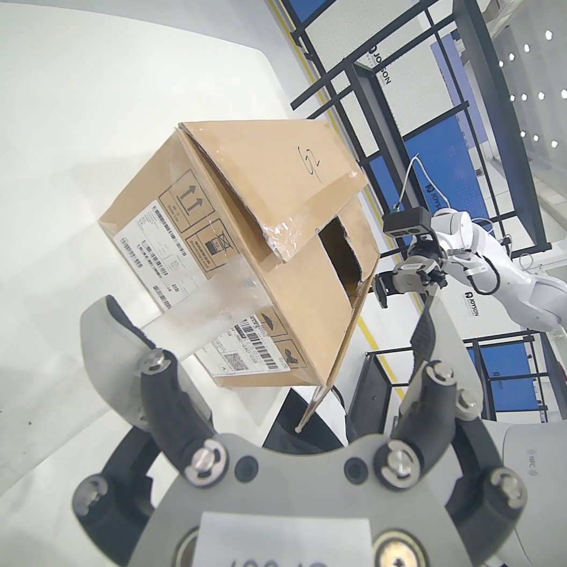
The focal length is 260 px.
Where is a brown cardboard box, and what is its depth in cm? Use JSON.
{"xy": [268, 191], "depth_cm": 21.3}
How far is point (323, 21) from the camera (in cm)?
226.8
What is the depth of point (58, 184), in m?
0.232
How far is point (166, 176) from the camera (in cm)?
18.7
